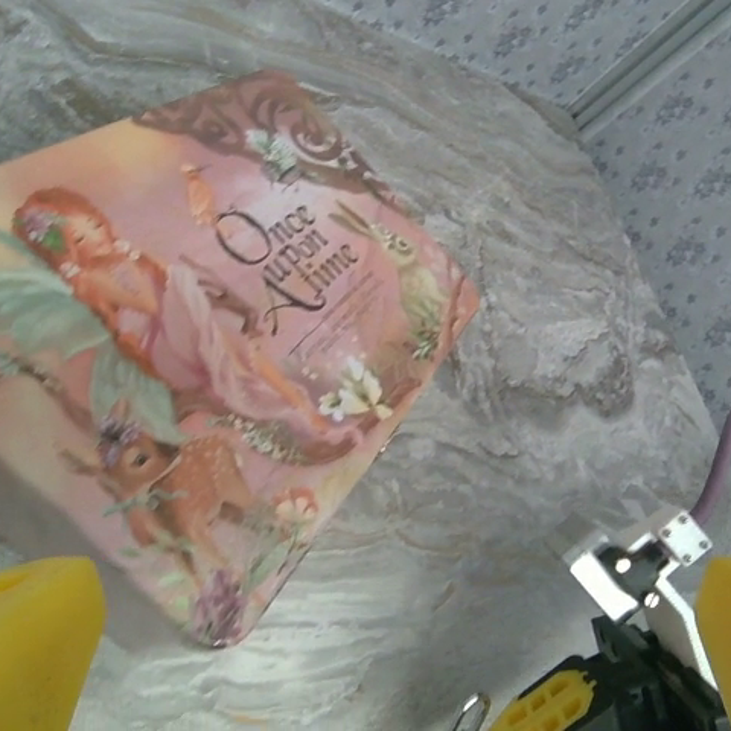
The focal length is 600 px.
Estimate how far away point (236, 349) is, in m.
0.24
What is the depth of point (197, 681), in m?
0.26
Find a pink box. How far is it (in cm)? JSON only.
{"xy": [201, 351], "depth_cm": 22.9}
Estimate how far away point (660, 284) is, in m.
0.77
